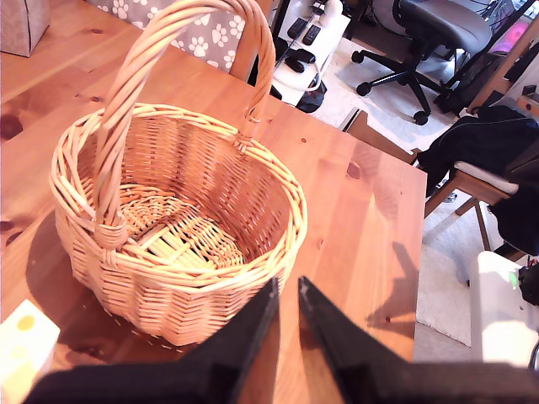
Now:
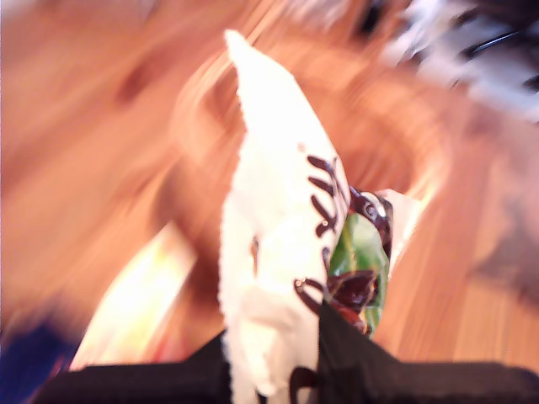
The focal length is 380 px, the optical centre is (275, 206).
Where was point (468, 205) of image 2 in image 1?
[348, 238]
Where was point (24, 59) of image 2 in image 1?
out of view
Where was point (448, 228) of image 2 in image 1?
[330, 259]
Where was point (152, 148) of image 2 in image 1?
[37, 179]
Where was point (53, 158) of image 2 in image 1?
out of view
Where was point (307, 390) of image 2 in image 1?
moved
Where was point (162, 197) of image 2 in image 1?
[45, 233]
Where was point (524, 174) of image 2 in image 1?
[395, 209]
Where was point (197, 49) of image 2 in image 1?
[94, 74]
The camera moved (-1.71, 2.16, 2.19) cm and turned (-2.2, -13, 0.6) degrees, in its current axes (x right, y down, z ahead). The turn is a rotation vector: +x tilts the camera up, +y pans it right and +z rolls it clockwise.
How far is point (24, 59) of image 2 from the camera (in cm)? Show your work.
Same point in image 1: out of view, so can't triangulate
Depth by eye ≈ 48.4 cm
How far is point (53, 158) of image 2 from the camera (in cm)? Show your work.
Same point in image 1: out of view, so can't triangulate
Depth by eye ≈ 39.6 cm
